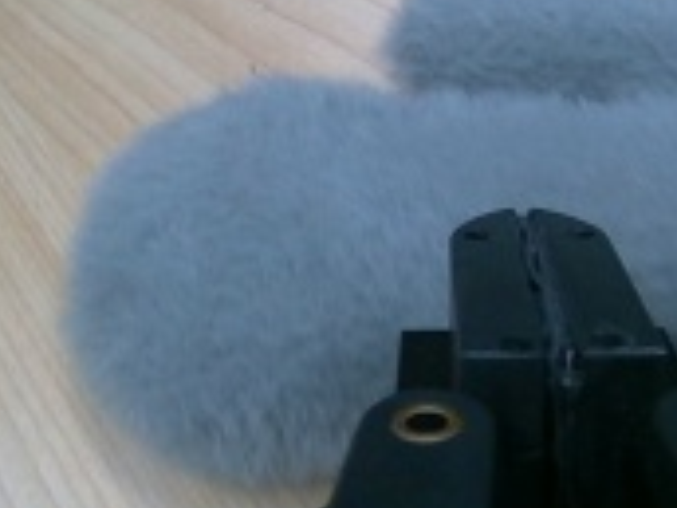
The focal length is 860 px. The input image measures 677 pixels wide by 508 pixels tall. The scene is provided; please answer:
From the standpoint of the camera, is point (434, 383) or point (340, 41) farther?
point (340, 41)

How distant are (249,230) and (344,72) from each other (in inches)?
2.73

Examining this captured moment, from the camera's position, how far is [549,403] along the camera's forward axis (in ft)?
0.250

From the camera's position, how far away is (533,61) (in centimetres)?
17.8

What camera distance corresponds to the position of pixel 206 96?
204mm

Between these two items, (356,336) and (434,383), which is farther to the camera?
(356,336)

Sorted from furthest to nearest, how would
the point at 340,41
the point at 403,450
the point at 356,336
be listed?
the point at 340,41
the point at 356,336
the point at 403,450

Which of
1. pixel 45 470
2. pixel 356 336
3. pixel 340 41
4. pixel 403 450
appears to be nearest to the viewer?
pixel 403 450

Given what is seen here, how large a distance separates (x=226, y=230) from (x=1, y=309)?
0.205 ft

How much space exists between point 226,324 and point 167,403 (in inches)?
0.59

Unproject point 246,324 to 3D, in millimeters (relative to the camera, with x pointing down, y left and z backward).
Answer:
(11, 14, -134)

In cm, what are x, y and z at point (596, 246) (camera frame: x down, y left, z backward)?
(-0.1, -2.9, -9.3)

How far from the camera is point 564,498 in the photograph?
0.075 m

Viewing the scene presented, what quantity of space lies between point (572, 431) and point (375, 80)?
0.137 metres

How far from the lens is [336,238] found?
0.458ft

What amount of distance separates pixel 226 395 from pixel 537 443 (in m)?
0.066

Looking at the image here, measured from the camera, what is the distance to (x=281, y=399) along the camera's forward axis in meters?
0.129

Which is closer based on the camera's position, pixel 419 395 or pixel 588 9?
pixel 419 395

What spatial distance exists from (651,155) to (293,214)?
6.4cm

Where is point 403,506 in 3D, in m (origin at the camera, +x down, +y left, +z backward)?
(0.018, -0.005, -0.061)

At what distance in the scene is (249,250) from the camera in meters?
0.142

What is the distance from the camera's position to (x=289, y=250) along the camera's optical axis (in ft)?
0.460

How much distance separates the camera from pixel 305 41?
0.683 feet
